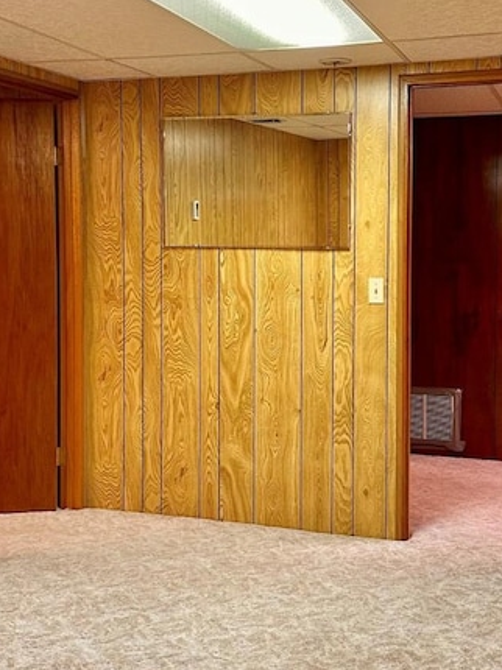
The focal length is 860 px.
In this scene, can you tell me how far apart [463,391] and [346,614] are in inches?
107

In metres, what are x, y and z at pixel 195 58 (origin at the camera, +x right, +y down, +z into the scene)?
(-0.23, -1.15, 3.54)

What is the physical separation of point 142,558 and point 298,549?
0.67 meters

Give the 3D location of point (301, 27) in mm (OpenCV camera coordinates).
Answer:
(182, -1106, 3029)

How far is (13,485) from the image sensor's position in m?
4.46

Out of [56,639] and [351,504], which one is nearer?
[56,639]

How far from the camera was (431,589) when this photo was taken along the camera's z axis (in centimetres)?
334

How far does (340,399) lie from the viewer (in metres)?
3.96

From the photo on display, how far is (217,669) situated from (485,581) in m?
1.23

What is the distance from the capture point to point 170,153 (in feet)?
13.6

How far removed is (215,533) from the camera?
159 inches

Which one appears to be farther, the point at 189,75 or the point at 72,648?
the point at 189,75

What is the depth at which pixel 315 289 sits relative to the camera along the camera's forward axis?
3.95m

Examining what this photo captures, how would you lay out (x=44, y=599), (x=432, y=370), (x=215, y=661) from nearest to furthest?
(x=215, y=661) → (x=44, y=599) → (x=432, y=370)

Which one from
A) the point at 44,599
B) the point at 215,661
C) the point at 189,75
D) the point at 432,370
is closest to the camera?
the point at 215,661

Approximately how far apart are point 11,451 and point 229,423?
1157mm

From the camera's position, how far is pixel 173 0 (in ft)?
8.78

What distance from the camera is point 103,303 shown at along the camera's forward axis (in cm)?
435

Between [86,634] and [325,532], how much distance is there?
4.50 ft

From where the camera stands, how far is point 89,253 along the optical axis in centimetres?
435

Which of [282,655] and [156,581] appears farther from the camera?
[156,581]

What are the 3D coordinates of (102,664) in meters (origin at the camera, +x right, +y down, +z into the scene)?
(-0.46, 1.03, 2.78)

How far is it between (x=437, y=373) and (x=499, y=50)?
268 cm
